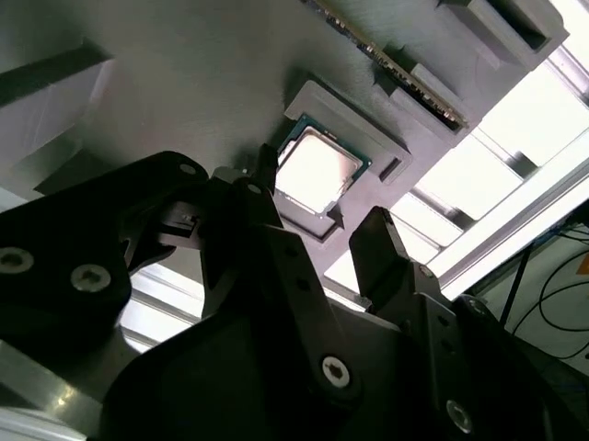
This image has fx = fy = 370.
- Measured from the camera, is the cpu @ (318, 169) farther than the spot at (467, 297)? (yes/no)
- yes
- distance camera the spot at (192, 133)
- 6.5 in
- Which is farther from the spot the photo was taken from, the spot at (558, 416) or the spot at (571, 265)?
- the spot at (571, 265)
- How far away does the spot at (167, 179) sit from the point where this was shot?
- 4.0 in
